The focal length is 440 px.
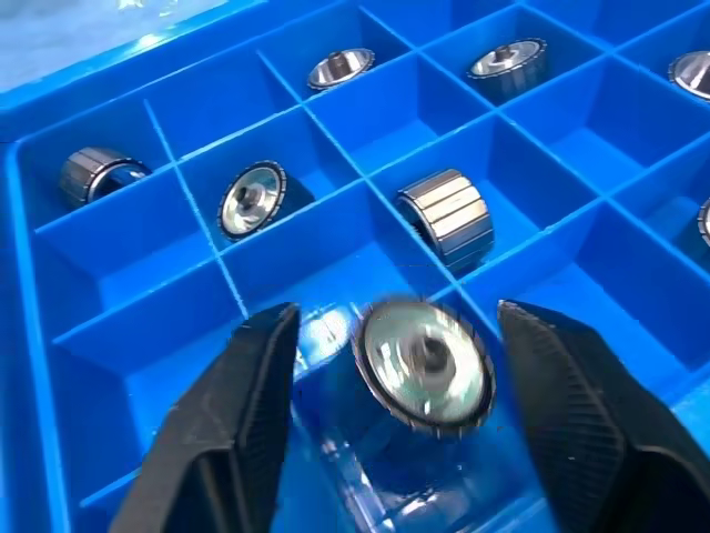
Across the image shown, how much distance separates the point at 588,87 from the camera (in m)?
0.177

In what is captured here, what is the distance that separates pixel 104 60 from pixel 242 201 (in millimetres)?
84

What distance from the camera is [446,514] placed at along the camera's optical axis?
0.384 feet

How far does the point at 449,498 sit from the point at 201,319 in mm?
96

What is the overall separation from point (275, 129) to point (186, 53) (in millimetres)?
56

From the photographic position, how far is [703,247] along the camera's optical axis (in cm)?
14.3

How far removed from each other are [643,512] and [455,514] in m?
0.066

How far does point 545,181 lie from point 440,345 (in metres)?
0.086

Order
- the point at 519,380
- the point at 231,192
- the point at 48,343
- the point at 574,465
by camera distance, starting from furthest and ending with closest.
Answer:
the point at 231,192
the point at 48,343
the point at 519,380
the point at 574,465

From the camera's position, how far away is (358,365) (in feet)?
0.330

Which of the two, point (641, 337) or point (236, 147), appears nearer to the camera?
point (641, 337)

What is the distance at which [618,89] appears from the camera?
0.174 m

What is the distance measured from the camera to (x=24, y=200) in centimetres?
16.3

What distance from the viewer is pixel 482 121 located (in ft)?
0.520

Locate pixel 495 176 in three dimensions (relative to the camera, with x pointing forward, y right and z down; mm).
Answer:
(175, 59, -36)

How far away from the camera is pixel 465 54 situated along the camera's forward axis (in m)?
0.199

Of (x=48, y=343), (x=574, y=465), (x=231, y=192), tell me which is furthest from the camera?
(x=231, y=192)

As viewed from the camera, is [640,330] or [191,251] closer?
[640,330]

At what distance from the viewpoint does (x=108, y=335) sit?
0.444 feet

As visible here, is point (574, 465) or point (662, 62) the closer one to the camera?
point (574, 465)

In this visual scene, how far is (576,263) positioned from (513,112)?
0.199 ft

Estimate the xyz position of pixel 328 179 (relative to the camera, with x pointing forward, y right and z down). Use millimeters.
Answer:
(191, -8, -37)

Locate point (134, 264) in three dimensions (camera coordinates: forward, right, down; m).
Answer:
(0.182, -0.088, 0.000)
